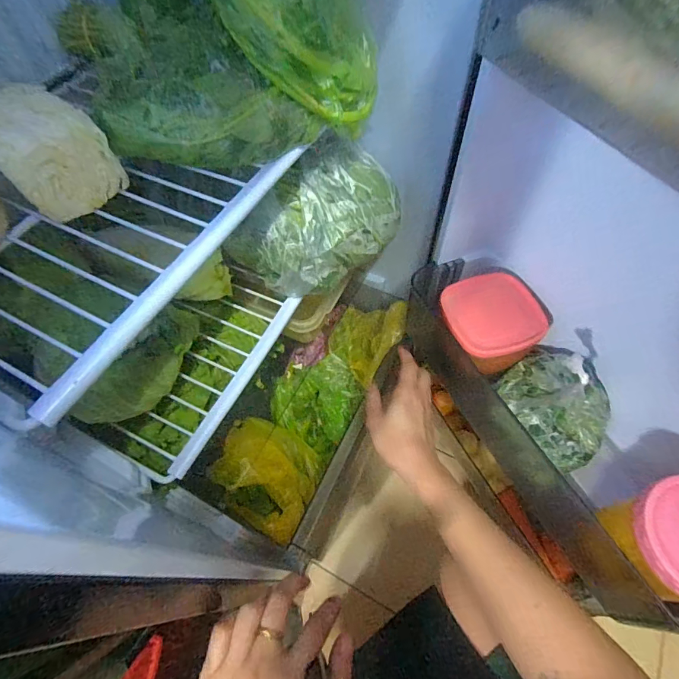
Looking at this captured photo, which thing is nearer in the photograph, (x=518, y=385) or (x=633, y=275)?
(x=633, y=275)

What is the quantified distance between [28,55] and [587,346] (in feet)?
2.10

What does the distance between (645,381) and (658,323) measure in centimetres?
6.6

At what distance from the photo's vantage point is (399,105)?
1.424 ft

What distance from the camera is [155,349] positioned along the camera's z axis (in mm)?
341

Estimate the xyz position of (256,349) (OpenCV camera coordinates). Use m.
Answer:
(-0.090, 0.011, 0.437)

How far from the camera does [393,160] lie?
49.7cm

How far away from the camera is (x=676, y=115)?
0.20m

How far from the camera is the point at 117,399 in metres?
0.34

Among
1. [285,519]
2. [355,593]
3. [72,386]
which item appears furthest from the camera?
[355,593]

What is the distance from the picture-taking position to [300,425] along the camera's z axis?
2.020 ft

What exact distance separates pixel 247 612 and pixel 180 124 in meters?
0.36

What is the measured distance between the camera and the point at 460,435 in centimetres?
65.3

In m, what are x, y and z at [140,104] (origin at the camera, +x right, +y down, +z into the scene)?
(-0.147, -0.173, 0.295)

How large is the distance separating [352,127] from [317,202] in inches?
3.25

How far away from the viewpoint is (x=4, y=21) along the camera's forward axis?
366 mm

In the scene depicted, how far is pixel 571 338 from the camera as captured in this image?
44.5cm

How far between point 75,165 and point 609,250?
0.45 meters

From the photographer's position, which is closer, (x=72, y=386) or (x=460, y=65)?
(x=72, y=386)

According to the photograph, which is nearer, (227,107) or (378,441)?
(227,107)

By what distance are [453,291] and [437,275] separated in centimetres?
5.0

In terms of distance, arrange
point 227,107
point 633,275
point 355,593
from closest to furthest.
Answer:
1. point 227,107
2. point 633,275
3. point 355,593

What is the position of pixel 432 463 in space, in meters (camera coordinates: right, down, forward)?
(0.097, 0.128, 0.416)
